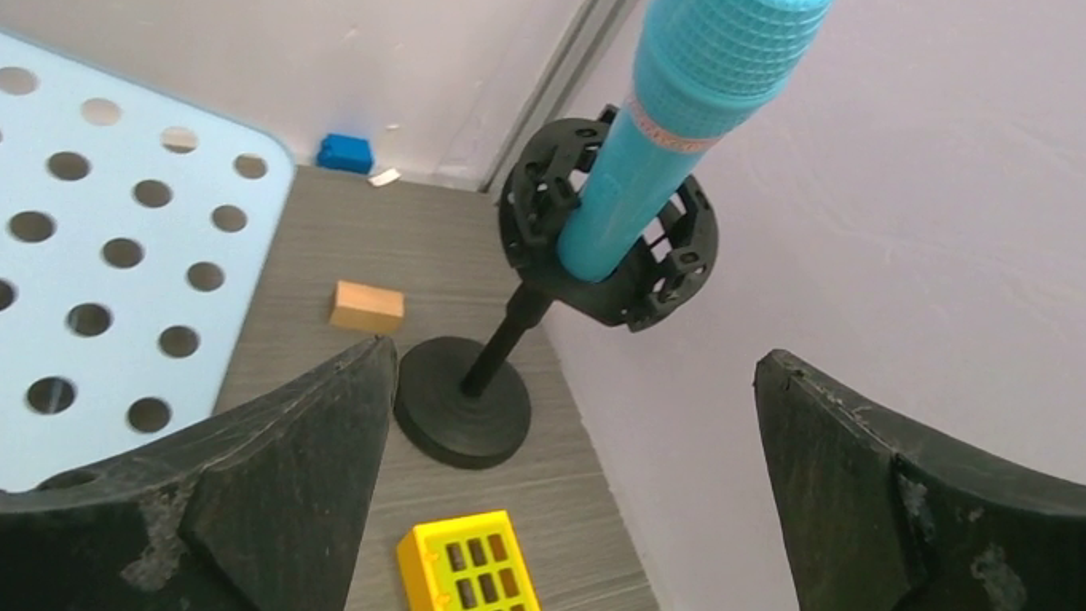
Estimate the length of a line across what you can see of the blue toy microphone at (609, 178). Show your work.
Physical span ≈ 9.9 cm
Opposite edges: (535, 136), (716, 240)
Span in pixels = √((716 - 535)² + (240 - 136)²) = 209 px
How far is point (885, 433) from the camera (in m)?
0.09
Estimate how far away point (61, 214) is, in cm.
37.2
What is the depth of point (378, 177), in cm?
64.6
